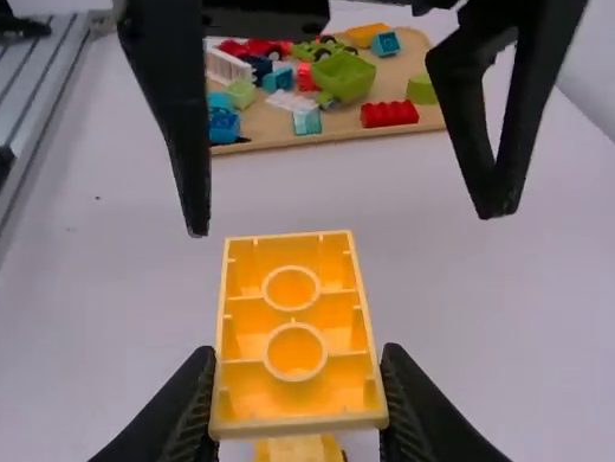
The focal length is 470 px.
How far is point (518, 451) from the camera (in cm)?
30.3
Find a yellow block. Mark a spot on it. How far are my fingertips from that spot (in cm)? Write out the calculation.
Where the fingertips would meet: pixel (301, 372), depth ≈ 9.5 cm
Yellow block: pixel (292, 335), depth ≈ 9.5 cm
Forward = object depth − fingertip depth = 9.5 − 9.5 = 0.0 cm
Right of the fingertips ≈ -0.2 cm
Down from the fingertips ≈ -0.7 cm
Straight-line distance = √(forward² + right² + down²) = √(0.0² + (-0.2)² + (-0.7)²) = 0.7 cm
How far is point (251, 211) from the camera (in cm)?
47.3
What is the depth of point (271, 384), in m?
0.087
